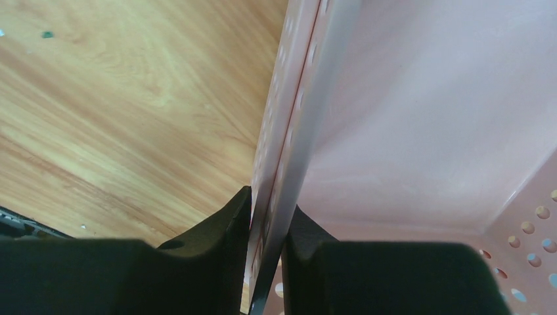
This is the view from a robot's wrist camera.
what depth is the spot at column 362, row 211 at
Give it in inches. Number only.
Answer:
9.5
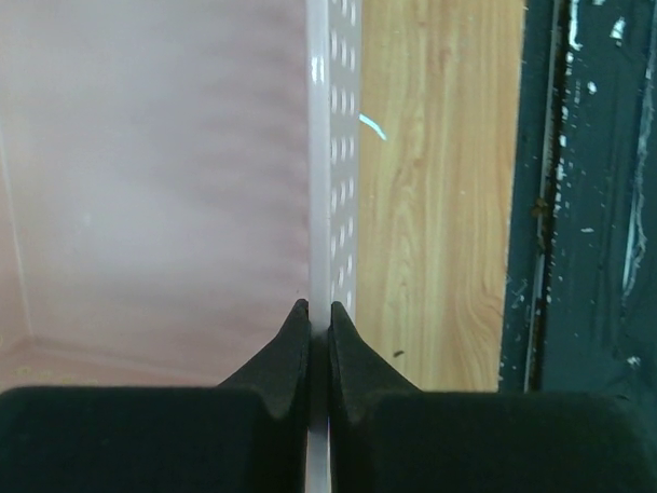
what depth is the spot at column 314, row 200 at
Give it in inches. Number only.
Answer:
4.8
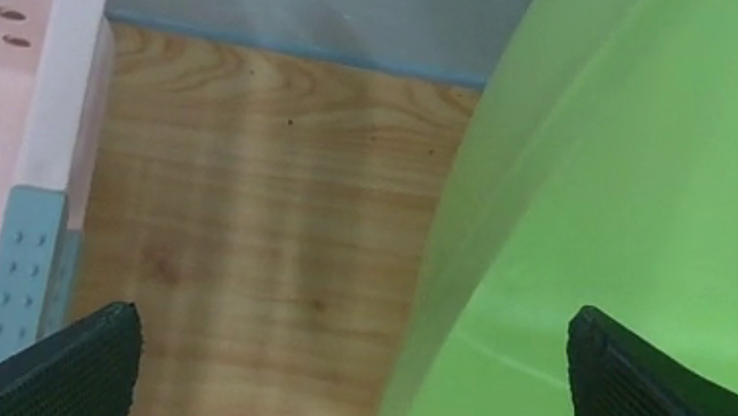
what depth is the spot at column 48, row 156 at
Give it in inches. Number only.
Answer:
7.0
